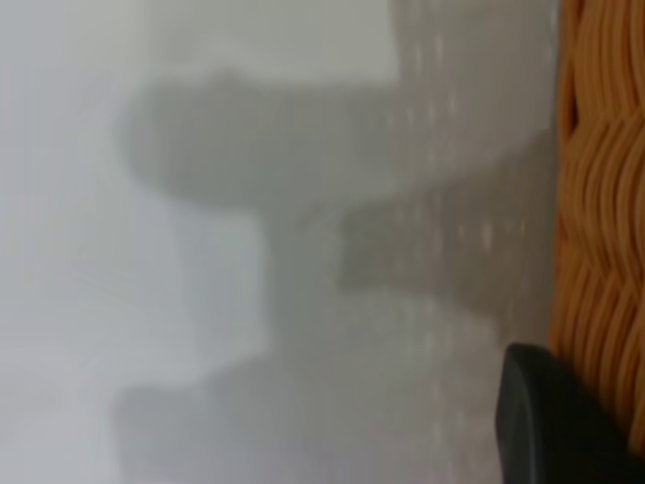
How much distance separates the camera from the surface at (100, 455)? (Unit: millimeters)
167

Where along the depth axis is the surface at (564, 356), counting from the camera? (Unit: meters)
0.118

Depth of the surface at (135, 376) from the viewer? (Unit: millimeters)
164

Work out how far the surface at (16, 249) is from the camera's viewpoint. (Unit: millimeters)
160

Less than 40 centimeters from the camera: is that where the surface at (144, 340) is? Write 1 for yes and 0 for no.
1

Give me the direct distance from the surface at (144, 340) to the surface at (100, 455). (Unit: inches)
1.3

